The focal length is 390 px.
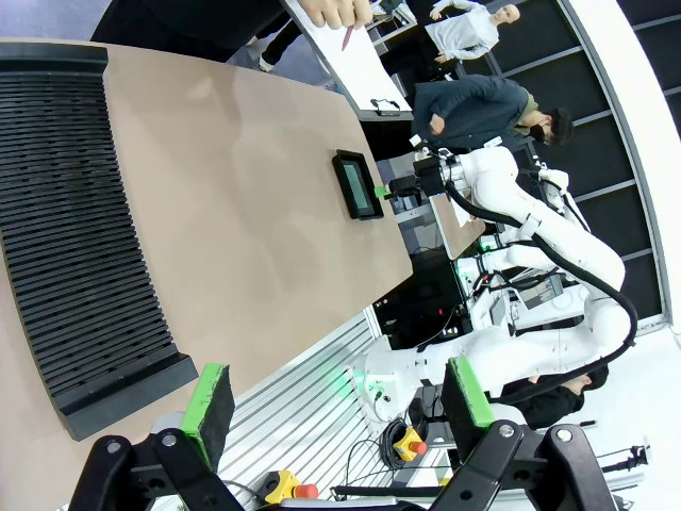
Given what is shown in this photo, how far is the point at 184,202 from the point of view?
54.9cm

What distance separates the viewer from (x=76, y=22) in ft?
3.803

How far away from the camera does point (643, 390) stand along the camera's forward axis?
288.5cm

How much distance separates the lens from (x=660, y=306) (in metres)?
3.645

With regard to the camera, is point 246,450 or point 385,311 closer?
point 246,450

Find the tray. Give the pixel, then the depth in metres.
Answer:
[356, 184], 1.001 metres

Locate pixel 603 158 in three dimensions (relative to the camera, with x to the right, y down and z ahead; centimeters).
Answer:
(310.4, -121.3, 368.3)

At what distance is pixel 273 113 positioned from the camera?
0.800 m

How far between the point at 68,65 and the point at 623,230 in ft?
16.684

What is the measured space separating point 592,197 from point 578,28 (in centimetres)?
202.5

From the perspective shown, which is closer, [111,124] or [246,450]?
[111,124]

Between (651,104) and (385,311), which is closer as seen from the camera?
(385,311)

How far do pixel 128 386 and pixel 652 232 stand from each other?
5032 millimetres

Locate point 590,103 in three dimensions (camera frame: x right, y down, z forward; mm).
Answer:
(2898, -1824, 3548)

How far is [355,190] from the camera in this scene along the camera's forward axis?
0.983 m

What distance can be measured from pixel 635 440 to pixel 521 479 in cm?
375.8

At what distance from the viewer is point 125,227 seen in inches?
17.02

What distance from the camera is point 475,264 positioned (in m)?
2.026
